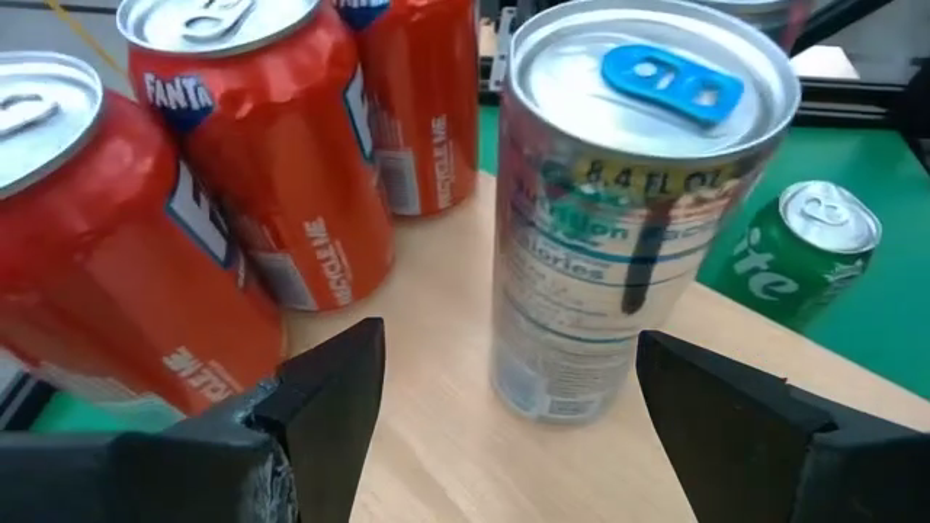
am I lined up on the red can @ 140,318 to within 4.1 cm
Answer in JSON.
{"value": false}
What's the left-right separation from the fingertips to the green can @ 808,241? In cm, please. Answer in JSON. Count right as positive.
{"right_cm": 18.0}
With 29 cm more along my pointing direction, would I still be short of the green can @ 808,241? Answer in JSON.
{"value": false}
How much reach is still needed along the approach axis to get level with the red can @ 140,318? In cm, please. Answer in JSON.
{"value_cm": 0.8}
